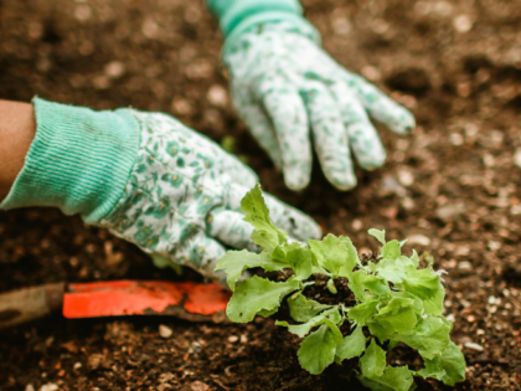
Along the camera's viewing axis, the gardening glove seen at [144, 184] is 49 cm out.
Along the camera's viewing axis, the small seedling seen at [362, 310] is 41 cm out.
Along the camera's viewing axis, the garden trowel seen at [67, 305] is 49 cm out.
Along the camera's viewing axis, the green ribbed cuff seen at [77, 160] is 47 cm out.
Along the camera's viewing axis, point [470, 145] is 64 cm out.
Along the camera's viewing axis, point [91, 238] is 58 cm out.
